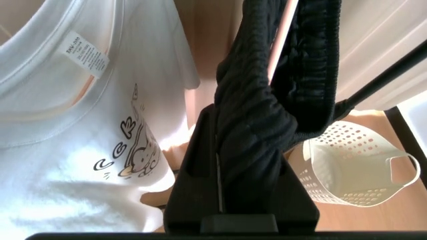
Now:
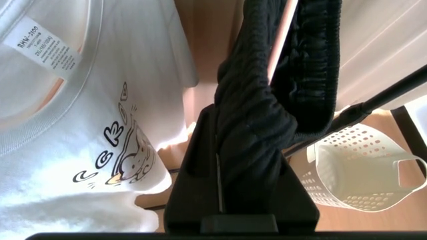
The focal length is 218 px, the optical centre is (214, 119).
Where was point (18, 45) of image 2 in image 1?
[66, 51]
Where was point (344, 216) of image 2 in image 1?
[341, 213]
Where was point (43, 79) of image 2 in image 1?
[80, 78]
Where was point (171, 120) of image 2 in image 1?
[175, 120]
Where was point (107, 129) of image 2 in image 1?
[123, 123]
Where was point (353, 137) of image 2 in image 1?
[348, 136]
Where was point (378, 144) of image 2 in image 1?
[371, 142]
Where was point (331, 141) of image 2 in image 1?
[327, 141]
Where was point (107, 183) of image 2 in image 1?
[119, 175]
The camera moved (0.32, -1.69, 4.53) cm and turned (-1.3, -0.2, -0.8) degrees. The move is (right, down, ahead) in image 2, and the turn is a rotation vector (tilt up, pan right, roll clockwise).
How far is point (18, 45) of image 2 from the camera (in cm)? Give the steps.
Same point in image 1: (66, 51)
Lens distortion: too large to triangulate
Depth by eye ≈ 14.7 cm
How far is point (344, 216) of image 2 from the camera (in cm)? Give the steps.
Same point in image 1: (341, 213)
Lens distortion: small
With the camera's turn undone = (341, 213) rotated by (1.3, 0.2, 0.8) degrees = (340, 209)
Disparity in y = 209 - 216 = -7 px, too small to triangulate
Depth by eye ≈ 109.3 cm
